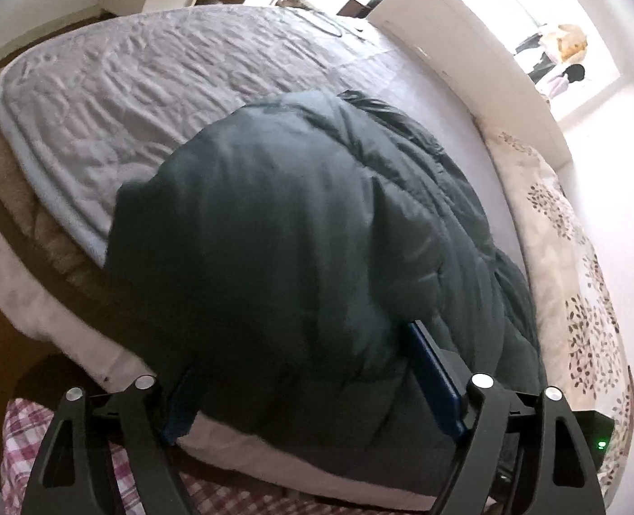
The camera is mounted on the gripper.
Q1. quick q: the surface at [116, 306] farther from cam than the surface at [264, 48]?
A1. no

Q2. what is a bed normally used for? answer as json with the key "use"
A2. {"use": "sleeping or resting"}

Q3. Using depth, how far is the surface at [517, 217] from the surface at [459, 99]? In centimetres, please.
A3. around 108.9 cm

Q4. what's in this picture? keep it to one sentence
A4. a dark, puffy quilted item is spread out on a bed with a grey quilted cover, with two black gripper jaws reaching in from the bottom of the view.

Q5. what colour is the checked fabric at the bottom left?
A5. it's a pinkish purple and white check.

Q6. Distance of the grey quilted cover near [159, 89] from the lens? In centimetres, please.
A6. around 17.5 cm

